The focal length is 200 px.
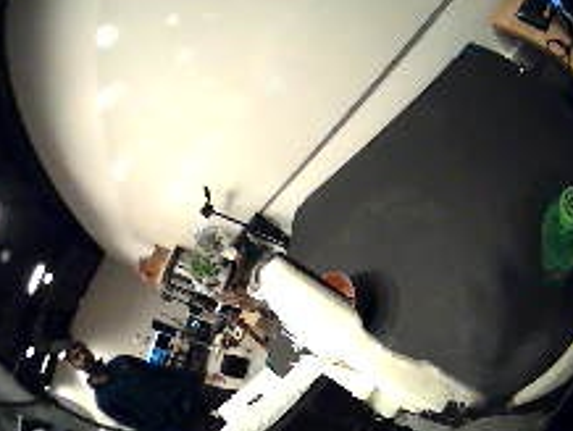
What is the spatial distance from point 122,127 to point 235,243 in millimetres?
1380

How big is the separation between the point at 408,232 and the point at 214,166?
1.077m

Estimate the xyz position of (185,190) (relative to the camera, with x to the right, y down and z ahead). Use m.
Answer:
(-0.774, -0.185, 1.401)

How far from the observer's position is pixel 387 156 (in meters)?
0.670

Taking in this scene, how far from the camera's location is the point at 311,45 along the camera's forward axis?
0.571 metres

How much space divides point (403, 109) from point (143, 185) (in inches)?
75.17

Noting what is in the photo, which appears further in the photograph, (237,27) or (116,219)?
(116,219)

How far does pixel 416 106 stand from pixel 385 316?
700 millimetres

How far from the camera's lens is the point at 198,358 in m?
3.888

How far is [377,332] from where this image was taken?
0.415m

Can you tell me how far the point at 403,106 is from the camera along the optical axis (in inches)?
26.58

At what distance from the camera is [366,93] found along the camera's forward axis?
2.269ft

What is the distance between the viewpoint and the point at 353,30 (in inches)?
19.58

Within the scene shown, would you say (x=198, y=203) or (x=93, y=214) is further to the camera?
(x=93, y=214)

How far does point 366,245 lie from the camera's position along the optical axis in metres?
0.594

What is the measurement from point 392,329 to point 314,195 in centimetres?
80.3

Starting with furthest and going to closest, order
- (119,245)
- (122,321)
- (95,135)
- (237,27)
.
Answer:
(122,321) > (119,245) > (95,135) > (237,27)

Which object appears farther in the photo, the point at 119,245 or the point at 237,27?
the point at 119,245

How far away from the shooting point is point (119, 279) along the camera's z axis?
482.1cm

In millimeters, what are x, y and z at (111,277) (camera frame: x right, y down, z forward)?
(-5396, 2099, 4718)

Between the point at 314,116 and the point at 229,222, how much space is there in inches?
43.62

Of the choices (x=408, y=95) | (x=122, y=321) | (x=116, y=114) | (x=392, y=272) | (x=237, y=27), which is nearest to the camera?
(x=392, y=272)

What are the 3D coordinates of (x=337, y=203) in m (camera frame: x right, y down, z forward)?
(0.220, -0.049, 0.849)
